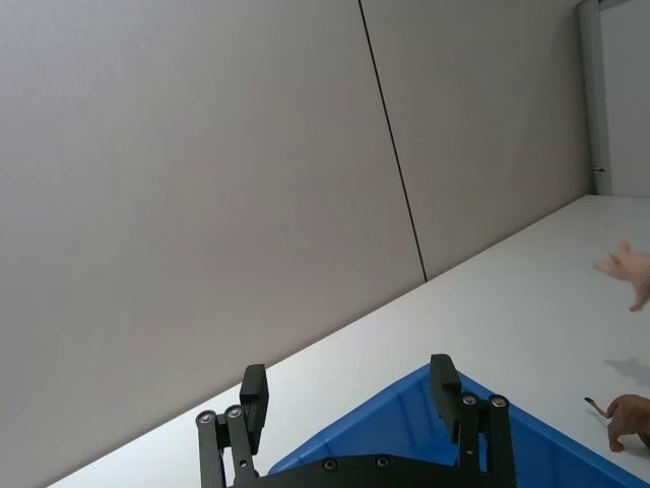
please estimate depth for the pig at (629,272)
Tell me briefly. 32.1 centimeters or so.
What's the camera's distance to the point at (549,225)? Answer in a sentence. That's 72.3 centimeters.
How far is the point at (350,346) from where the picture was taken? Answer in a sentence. The depth is 54.5 centimeters.
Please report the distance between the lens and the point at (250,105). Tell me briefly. 49.1 centimeters, roughly.
